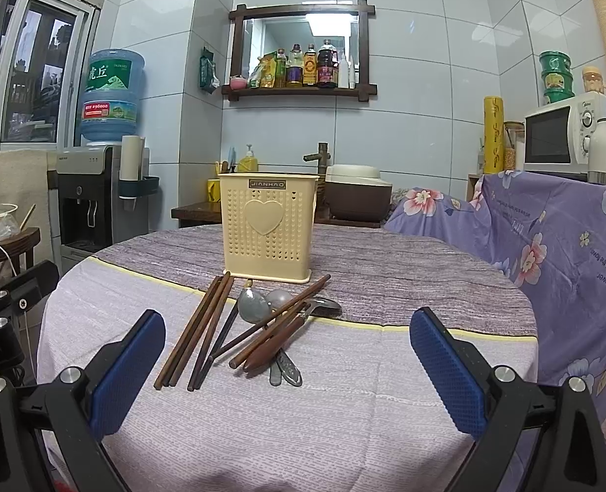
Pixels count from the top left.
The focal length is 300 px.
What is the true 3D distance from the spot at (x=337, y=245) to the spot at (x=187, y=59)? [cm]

~101.6 cm

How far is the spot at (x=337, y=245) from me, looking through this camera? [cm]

~66.6 cm

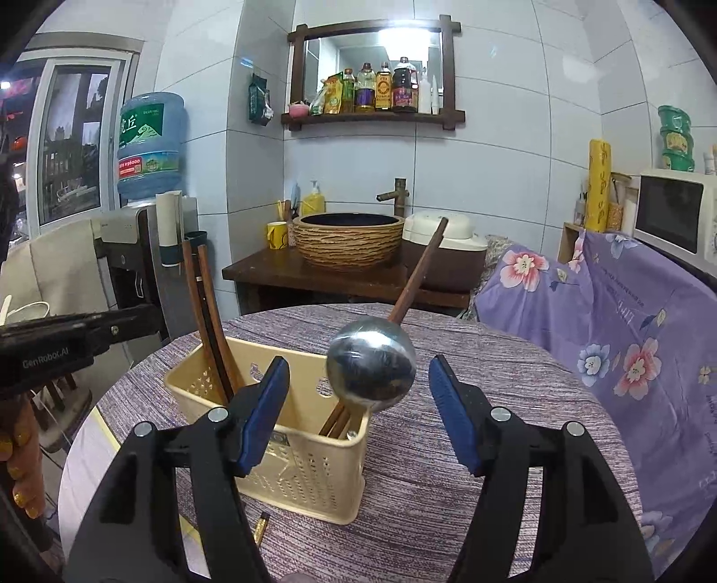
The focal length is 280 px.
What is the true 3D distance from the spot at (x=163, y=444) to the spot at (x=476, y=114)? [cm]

~123.3 cm

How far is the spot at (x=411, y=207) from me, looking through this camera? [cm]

~109.3 cm

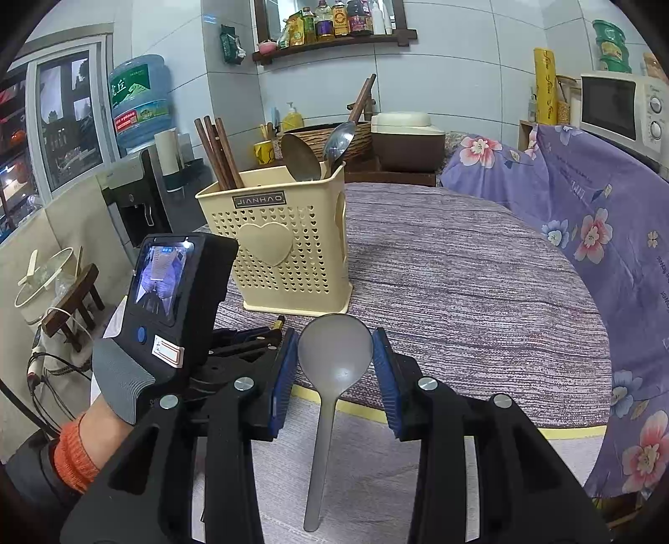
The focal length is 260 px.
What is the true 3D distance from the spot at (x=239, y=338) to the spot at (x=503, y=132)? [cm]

~132.1 cm

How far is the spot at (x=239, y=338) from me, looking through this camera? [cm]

~21.1 cm

